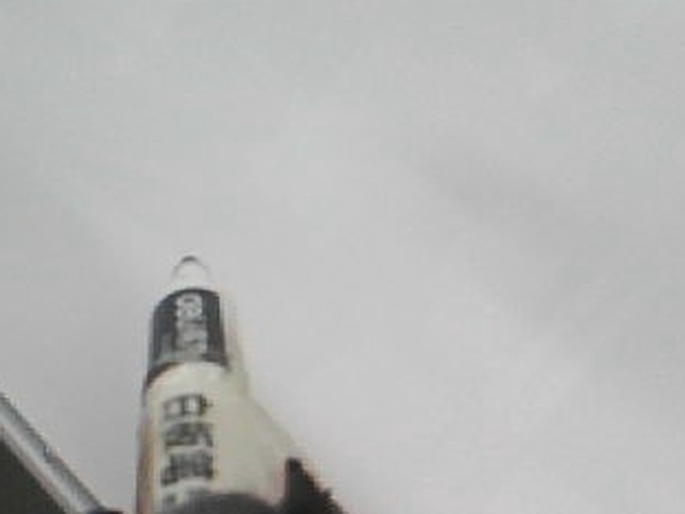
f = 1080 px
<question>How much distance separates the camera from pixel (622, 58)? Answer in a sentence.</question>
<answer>From the lens, pixel (622, 58) is about 11.0 inches away.</answer>
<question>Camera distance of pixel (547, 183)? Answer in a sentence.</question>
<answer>The distance from the camera to pixel (547, 183) is 11.6 inches.</answer>
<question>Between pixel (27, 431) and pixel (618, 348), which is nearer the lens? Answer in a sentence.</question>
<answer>The nearer to the camera, of pixel (618, 348) and pixel (27, 431), is pixel (618, 348).</answer>
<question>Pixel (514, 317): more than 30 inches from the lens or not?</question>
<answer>No.</answer>
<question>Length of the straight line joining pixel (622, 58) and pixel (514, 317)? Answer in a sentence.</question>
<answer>Pixel (514, 317) lies at a distance from pixel (622, 58) of about 2.9 inches.</answer>
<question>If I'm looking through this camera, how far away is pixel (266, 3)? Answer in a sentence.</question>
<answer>The distance between the camera and pixel (266, 3) comes out to 13.2 inches.</answer>
